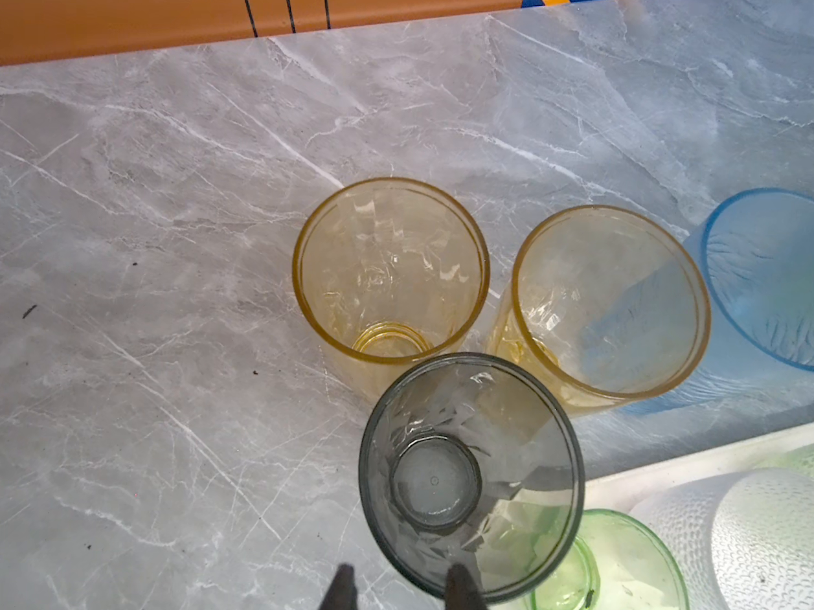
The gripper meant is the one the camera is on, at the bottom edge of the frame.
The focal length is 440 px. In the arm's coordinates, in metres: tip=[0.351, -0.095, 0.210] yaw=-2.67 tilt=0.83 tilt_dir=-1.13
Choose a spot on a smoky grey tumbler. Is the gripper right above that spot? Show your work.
Smoky grey tumbler: at (469, 474)
Spot straight below the gripper: (393, 568)
Offset right in the picture ≈ 0.050 m
Offset up in the picture ≈ 0.039 m
Picture right, in the arm's axes = (cos(yaw), sin(yaw)) = (cos(-2.67), sin(-2.67)) = (-0.891, -0.454)
Picture up, in the arm's axes = (-sin(yaw), cos(yaw)) = (0.454, -0.891)
Move = offset right × picture right + offset up × picture up = 0.050 × (-0.891, -0.454) + 0.039 × (0.454, -0.891) = (-0.027, -0.057) m
Goal = tip + move = (0.351, -0.095) + (-0.027, -0.057) = (0.324, -0.152) m
Length of the move = √((-0.027)² + (-0.057)²) = 0.063 m
Lined up (within 0.02 m)? 0.063 ≥ 0.02, so no
